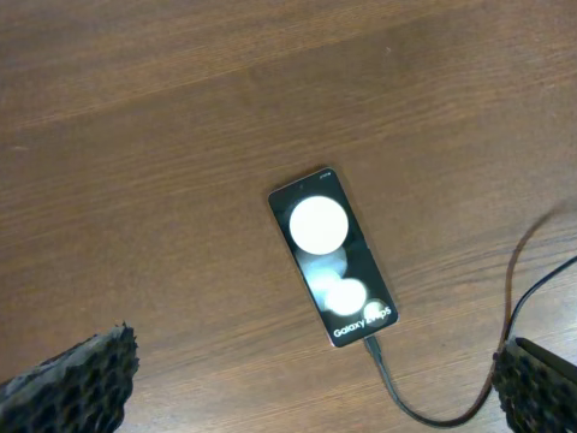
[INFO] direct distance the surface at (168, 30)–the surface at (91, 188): 174 millimeters
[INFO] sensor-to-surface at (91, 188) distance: 403 millimeters
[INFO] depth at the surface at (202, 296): 394 millimeters
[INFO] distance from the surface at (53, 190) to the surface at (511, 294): 467 millimeters
